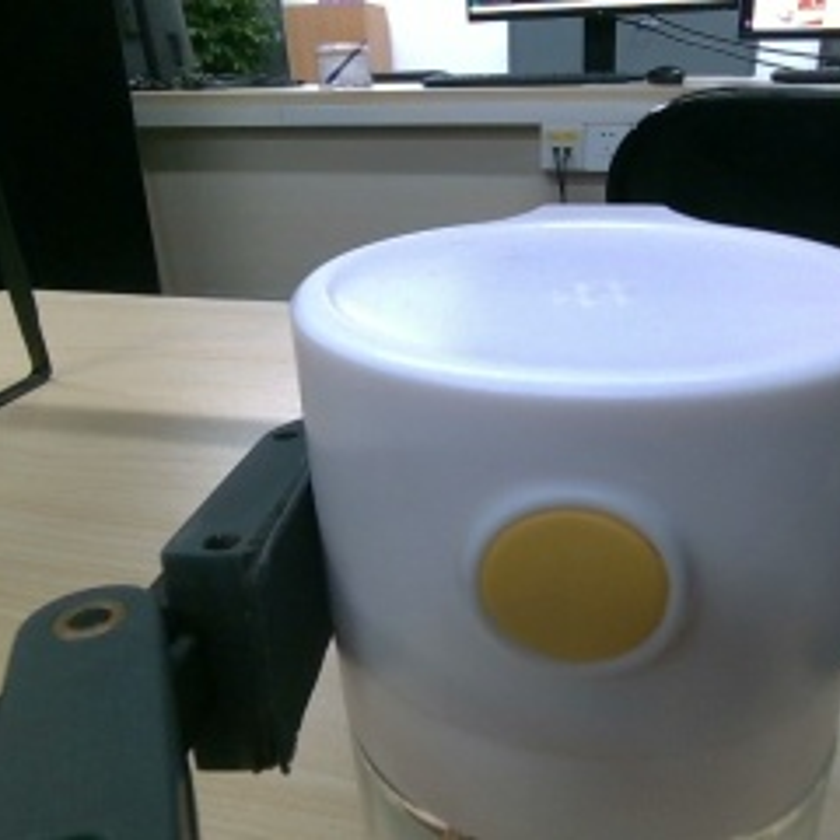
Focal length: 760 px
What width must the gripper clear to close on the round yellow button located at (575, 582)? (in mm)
15 millimetres

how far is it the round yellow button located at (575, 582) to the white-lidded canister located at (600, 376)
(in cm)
1.7 centimetres

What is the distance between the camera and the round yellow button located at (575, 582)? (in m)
0.060 metres

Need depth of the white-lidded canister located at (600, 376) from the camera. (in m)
0.056 metres

